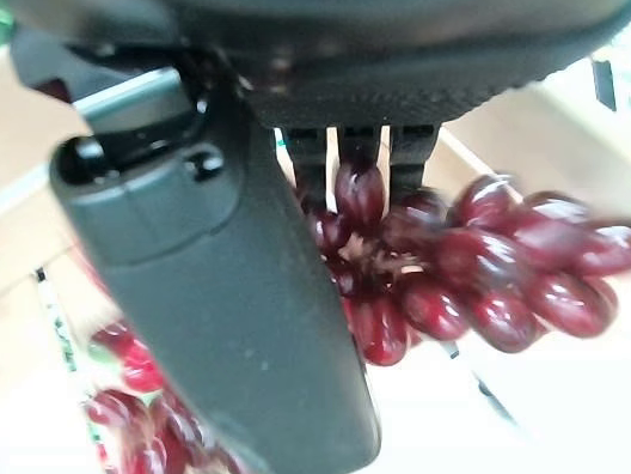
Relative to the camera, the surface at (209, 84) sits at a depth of 0.05 m.
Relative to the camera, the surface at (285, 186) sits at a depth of 0.06 m.
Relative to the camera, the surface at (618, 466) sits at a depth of 0.14 m.
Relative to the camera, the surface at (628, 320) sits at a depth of 0.13 m.
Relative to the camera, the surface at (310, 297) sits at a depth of 0.07 m.
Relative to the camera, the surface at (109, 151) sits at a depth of 0.05 m.
